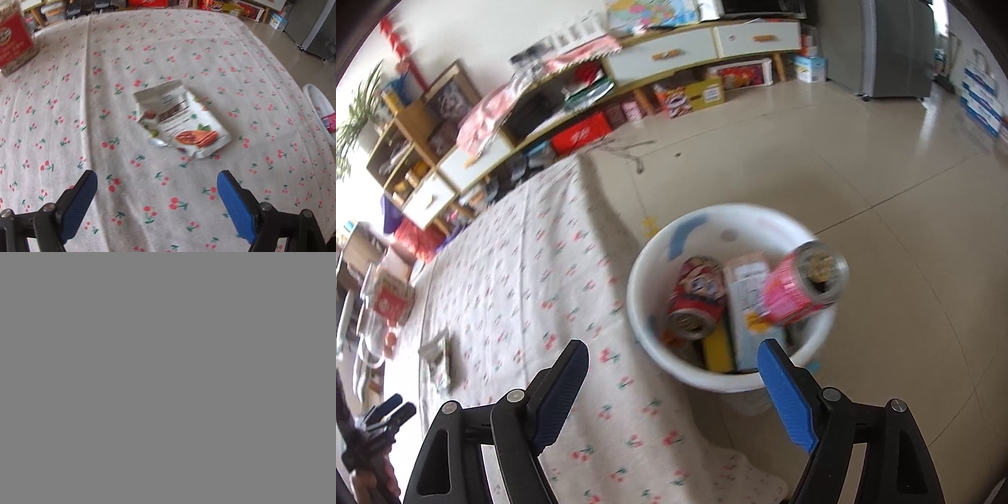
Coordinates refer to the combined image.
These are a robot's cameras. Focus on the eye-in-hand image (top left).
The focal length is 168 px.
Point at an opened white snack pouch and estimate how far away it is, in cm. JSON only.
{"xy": [182, 120], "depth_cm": 18.7}
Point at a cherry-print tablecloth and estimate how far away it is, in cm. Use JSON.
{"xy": [55, 134], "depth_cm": 16.6}
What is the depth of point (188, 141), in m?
0.172
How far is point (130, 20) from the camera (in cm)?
28.2
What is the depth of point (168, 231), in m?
0.137
